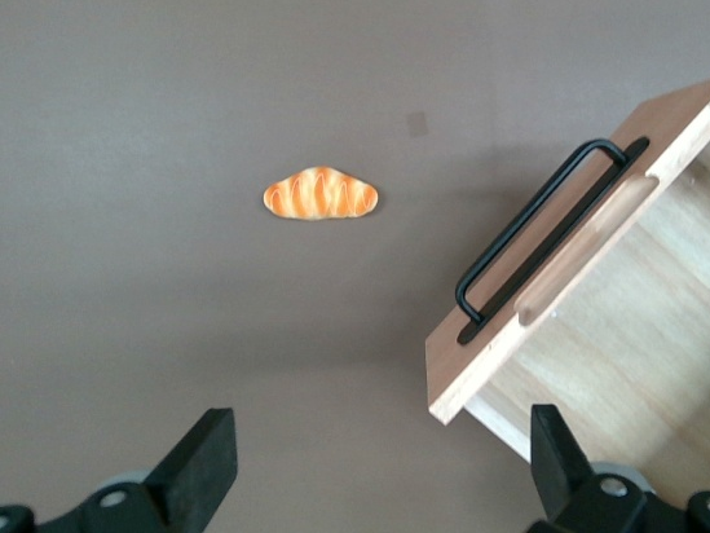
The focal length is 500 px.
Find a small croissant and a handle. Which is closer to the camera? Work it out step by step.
Small croissant: at (317, 193), depth ≈ 60.5 cm
Handle: at (622, 158), depth ≈ 36.3 cm
Depths: 36.3 < 60.5
Closer to the camera: handle
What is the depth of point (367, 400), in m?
0.658
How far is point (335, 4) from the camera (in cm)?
60.0
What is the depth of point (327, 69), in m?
0.609
